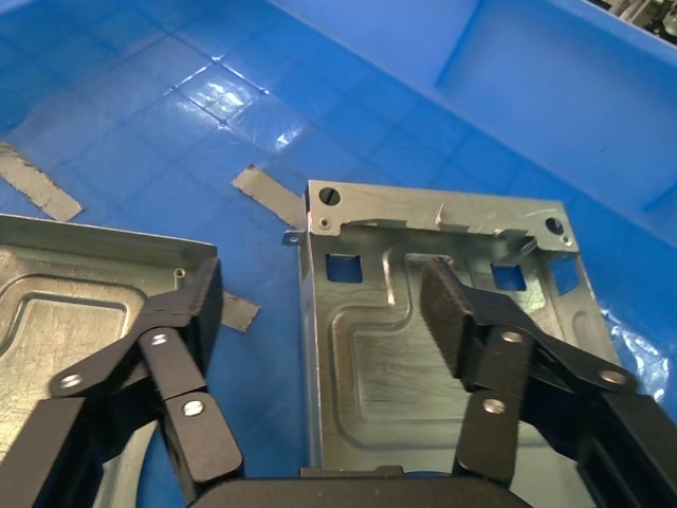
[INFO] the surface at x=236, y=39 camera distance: 27.9 centimetres.
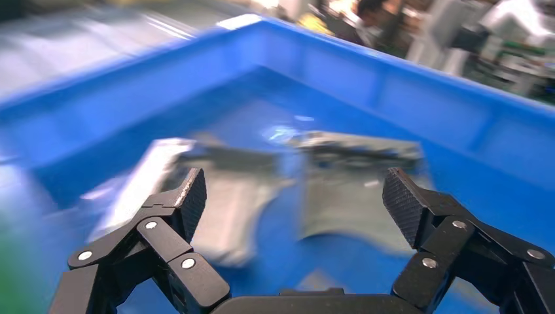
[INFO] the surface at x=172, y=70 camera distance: 36.6 centimetres.
